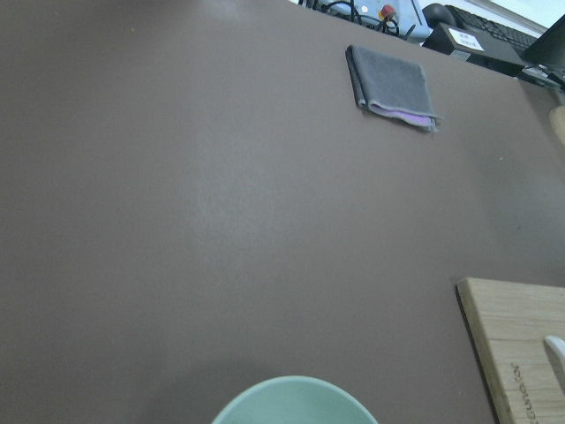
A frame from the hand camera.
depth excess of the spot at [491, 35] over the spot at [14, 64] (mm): 612
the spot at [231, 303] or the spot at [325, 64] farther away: spot at [325, 64]
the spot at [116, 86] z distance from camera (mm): 391
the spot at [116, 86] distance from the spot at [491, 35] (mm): 923
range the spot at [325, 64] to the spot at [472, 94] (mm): 284
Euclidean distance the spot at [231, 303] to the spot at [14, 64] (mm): 283
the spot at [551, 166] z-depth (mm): 652
